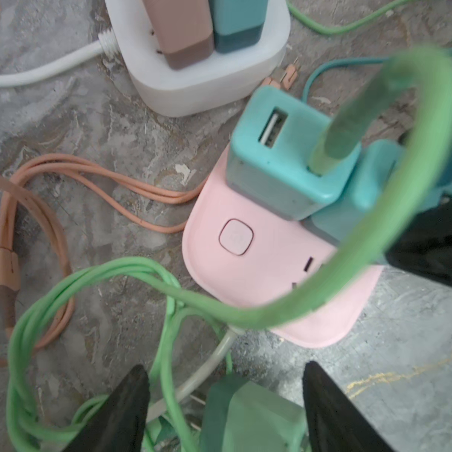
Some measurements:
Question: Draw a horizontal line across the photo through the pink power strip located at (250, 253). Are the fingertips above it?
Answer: no

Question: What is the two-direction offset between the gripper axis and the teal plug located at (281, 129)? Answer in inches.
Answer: 0.8in right, 3.1in up

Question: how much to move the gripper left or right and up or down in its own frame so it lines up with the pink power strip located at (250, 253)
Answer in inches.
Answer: 0.5in right, 0.8in up

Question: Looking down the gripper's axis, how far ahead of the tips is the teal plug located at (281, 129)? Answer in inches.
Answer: 1.1in

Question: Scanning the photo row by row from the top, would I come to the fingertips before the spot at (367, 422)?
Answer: yes

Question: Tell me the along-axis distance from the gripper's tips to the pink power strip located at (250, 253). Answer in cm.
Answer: 4.7cm

